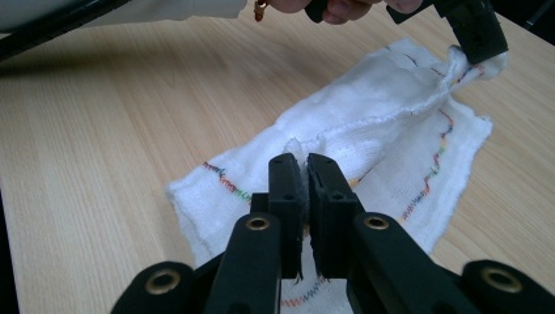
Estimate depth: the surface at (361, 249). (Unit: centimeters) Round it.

Around 7 cm

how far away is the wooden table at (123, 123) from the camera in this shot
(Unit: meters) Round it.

Around 0.21 m

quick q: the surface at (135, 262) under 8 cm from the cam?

Nope

